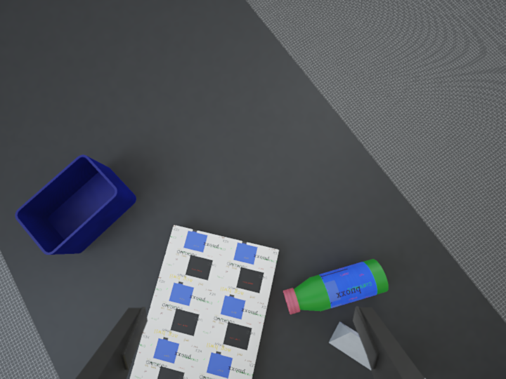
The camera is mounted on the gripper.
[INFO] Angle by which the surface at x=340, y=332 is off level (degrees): 90
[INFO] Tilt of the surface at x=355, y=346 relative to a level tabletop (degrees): 58
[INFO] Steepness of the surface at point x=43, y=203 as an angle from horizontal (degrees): 90
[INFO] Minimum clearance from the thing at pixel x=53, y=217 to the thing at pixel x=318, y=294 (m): 0.250
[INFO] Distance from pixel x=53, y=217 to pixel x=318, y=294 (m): 0.394
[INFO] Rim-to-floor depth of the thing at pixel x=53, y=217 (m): 0.055
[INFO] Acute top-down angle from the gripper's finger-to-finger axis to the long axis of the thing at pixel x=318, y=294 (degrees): 16
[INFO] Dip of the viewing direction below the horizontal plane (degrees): 78
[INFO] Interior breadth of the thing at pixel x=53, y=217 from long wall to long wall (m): 0.073
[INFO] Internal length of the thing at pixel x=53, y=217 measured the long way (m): 0.113
